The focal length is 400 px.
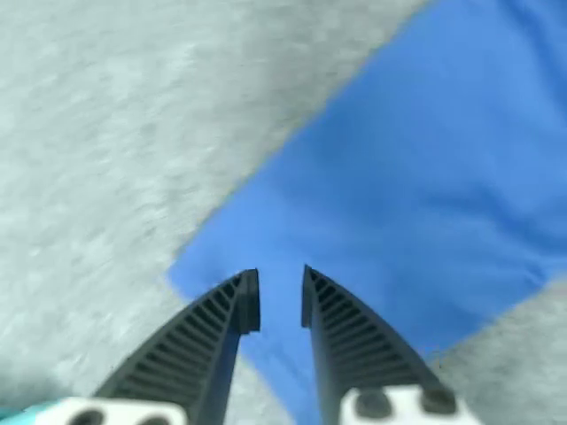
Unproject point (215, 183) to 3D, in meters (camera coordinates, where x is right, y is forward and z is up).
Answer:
(-0.042, 0.252, 0.019)

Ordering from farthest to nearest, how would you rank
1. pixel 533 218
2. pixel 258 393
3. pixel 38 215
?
1. pixel 38 215
2. pixel 258 393
3. pixel 533 218

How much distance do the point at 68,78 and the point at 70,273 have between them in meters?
0.131

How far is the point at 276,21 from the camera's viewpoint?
9.43 inches

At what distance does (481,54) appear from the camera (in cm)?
22.1

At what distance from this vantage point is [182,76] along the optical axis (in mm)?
253

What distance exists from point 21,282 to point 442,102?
29.9cm

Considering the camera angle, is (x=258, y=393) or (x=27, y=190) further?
(x=27, y=190)

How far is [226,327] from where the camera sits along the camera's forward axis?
10.4 cm

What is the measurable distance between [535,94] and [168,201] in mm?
222

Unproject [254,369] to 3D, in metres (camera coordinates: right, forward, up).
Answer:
(-0.017, 0.251, -0.097)

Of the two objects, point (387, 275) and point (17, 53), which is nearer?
point (387, 275)

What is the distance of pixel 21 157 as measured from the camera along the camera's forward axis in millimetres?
278

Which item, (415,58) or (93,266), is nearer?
(415,58)

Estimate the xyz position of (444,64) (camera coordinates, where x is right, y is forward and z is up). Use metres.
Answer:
(0.090, 0.224, 0.083)

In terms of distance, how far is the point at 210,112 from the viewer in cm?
25.0

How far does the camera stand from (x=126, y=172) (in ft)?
0.861

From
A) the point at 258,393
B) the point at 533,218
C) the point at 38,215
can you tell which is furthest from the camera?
the point at 38,215

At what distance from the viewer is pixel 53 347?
0.910ft

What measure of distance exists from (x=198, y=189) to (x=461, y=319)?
0.174 m

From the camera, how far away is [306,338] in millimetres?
244

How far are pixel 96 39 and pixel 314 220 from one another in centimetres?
18.6

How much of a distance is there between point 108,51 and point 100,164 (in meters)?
0.073
